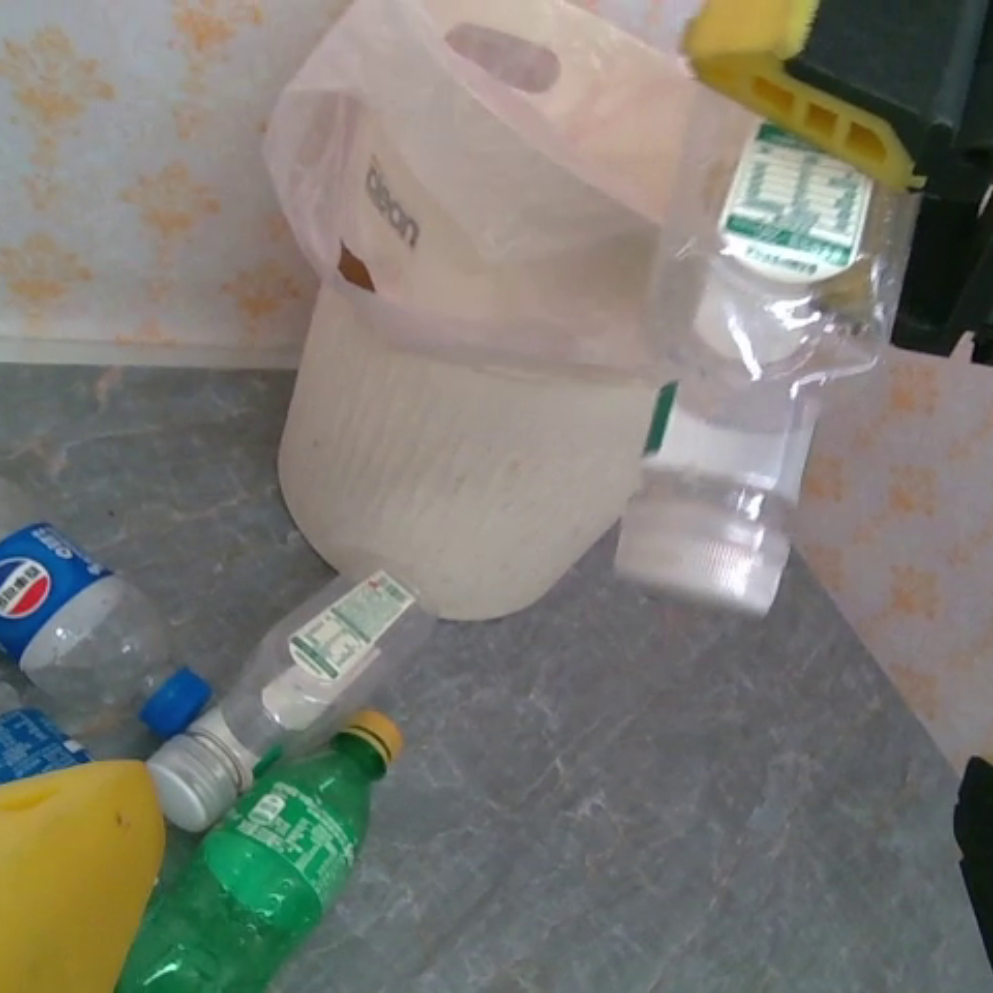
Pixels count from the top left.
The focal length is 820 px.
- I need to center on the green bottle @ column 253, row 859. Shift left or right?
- Left, no doubt.
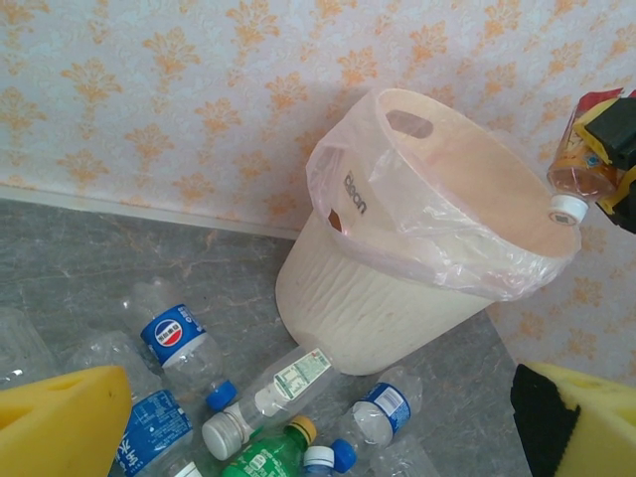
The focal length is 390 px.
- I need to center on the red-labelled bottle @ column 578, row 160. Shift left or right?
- Right, no doubt.
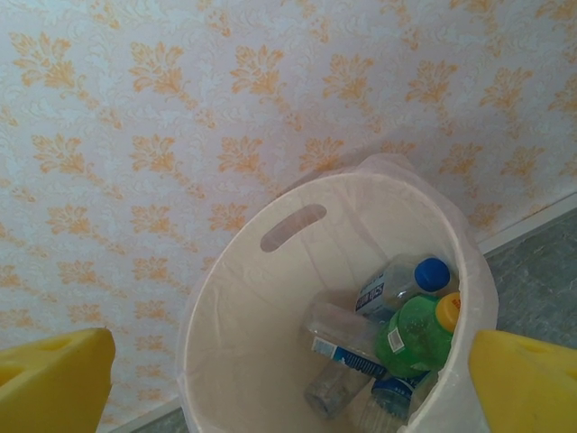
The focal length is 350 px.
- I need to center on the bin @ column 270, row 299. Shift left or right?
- Left, no doubt.
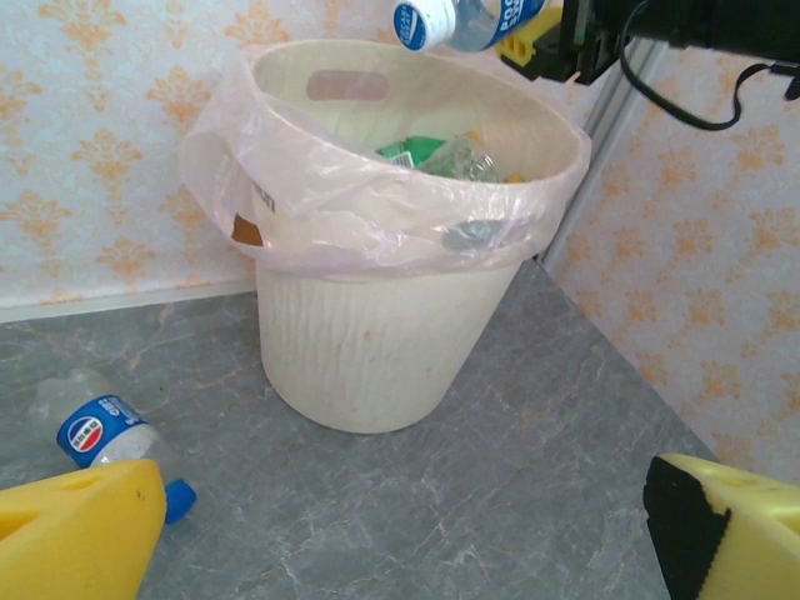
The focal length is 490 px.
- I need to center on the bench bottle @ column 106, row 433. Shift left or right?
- Left, no doubt.
